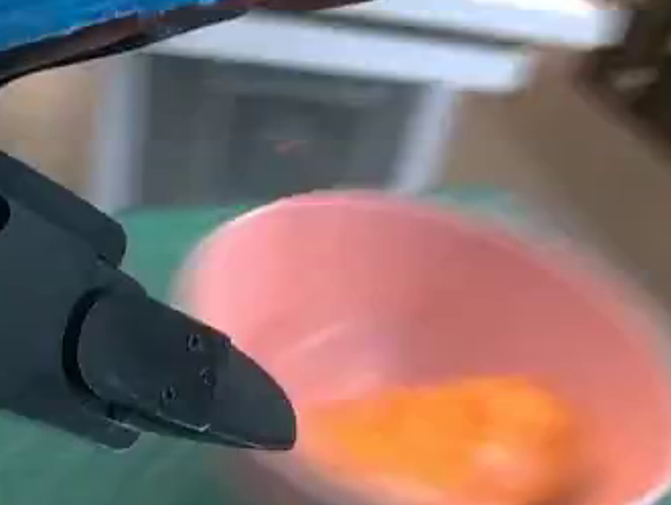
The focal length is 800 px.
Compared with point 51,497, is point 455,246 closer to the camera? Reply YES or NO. NO
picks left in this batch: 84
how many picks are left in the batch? 84 picks
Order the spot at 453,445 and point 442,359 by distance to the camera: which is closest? spot at 453,445
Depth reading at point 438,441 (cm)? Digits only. 30.5
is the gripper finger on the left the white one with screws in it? The finger on the left does have screws, but it's black, not white.
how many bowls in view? Just one
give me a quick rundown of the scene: A dark gripper finger reaches in from the left over a pink bowl with a blurry orange item inside. The bowl sits on a green surface, with something blue at the top left. The background is blurred, with white and brown shapes.
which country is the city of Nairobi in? Nairobi is in Kenya.
